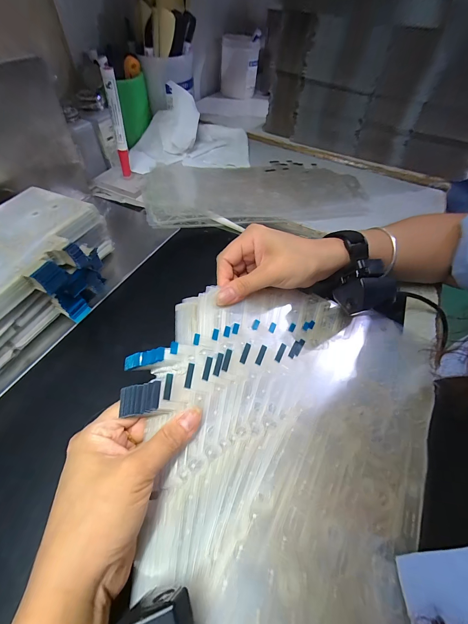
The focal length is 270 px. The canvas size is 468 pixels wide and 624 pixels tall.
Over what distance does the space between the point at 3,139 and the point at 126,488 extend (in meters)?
0.42

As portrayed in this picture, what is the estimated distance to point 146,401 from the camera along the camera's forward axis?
0.20 meters

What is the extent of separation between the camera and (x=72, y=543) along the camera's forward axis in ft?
0.45

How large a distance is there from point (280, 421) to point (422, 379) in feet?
0.54

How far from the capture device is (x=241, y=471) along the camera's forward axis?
20.2cm

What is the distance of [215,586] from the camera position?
163mm

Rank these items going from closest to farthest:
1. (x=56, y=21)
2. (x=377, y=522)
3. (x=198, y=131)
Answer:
1. (x=377, y=522)
2. (x=56, y=21)
3. (x=198, y=131)

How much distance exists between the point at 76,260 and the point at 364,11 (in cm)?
58.0

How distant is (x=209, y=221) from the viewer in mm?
414

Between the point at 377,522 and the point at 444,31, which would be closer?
the point at 377,522

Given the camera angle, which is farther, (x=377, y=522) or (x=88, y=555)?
(x=377, y=522)

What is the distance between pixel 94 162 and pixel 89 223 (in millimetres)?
243

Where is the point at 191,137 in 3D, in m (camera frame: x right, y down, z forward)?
(-0.081, -0.334, 0.517)

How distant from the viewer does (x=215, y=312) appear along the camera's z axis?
0.26 meters

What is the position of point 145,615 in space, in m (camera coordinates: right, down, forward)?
(-0.042, 0.144, 0.129)

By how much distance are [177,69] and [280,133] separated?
24.5cm

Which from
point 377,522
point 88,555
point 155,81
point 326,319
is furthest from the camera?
point 155,81

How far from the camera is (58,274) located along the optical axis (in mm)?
253

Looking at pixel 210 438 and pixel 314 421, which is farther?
pixel 314 421

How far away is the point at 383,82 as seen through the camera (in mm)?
473

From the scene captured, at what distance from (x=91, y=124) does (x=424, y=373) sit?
584 millimetres

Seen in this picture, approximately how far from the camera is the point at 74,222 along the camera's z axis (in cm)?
29.2

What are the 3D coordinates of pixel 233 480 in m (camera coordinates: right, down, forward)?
(0.000, 0.123, 0.198)
